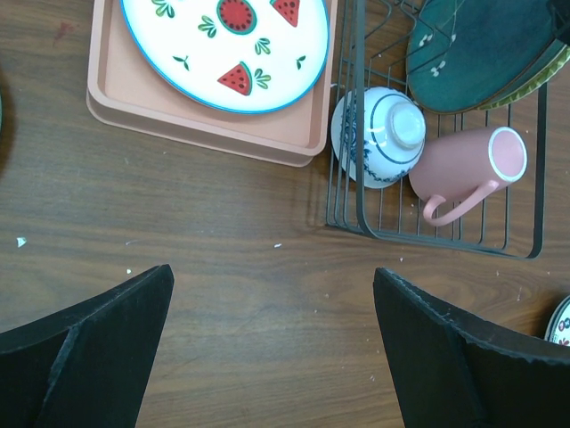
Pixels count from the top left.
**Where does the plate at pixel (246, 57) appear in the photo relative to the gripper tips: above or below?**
above

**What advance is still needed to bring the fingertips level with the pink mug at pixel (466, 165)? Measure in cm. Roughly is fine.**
~20 cm

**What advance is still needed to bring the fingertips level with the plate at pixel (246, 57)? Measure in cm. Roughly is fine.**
~27 cm

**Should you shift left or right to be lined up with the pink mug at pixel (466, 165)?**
right

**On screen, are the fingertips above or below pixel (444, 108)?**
below

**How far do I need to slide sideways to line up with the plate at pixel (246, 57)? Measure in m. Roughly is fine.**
0.03 m left

